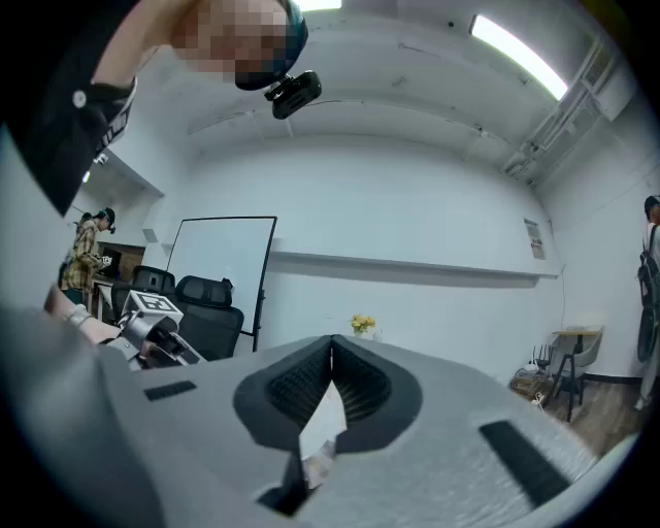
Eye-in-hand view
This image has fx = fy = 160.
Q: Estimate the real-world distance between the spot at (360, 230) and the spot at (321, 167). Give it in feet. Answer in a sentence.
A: The spot at (321, 167) lies at a distance from the spot at (360, 230) of about 2.7 ft.
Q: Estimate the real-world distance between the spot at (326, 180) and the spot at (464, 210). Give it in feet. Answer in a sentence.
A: The spot at (464, 210) lies at a distance from the spot at (326, 180) of about 4.6 ft.
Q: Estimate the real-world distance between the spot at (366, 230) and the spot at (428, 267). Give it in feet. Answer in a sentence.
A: The spot at (428, 267) lies at a distance from the spot at (366, 230) of about 2.1 ft.
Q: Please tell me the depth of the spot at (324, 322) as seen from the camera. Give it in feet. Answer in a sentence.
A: The distance from the camera to the spot at (324, 322) is 4.0 ft.
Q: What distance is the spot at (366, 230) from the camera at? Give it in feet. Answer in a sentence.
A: The range from the camera to the spot at (366, 230) is 4.1 ft.
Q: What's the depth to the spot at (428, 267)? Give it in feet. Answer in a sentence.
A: The spot at (428, 267) lies at roughly 4.1 ft from the camera.
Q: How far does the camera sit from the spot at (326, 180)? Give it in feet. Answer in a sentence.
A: The image puts the spot at (326, 180) at a depth of 4.6 ft.
